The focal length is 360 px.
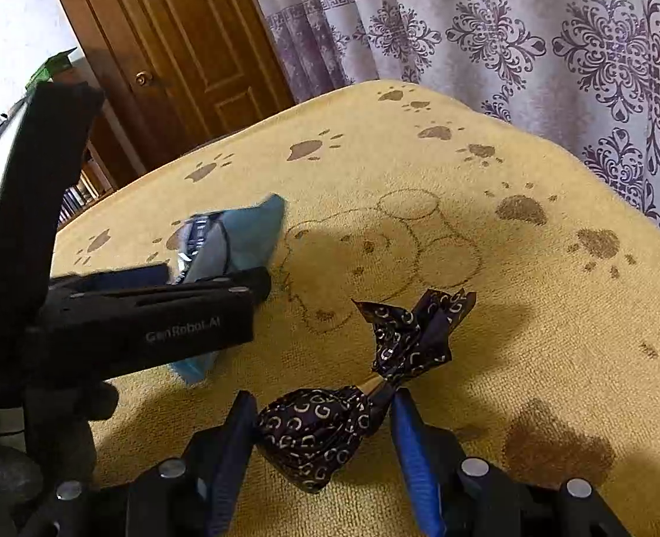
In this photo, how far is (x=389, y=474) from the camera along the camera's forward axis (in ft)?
0.36

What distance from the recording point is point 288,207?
0.27 m

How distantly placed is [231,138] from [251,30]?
121.4cm

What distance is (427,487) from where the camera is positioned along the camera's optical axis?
7.0cm

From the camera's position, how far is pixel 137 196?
0.43m

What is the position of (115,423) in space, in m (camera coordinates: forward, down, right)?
(0.160, 0.083, -0.119)

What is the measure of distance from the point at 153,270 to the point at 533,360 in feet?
0.69

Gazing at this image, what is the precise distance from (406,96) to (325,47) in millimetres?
855

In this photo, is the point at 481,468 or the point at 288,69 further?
the point at 288,69

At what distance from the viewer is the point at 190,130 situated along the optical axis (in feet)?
4.89

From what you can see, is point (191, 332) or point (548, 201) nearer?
point (191, 332)

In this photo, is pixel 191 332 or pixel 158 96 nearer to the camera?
pixel 191 332

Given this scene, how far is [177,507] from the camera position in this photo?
60 millimetres

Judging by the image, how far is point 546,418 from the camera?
0.343ft

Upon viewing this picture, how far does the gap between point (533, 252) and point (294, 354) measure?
0.13m

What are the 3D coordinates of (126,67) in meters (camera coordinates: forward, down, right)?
(1.240, -0.921, -0.884)

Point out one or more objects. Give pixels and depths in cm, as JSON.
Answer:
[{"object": "dark candy", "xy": [320, 436], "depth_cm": 10.1}, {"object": "packet", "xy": [243, 236], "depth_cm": 18.0}, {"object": "wooden door", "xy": [186, 24], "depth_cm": 120.7}]

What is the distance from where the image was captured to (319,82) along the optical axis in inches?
45.02
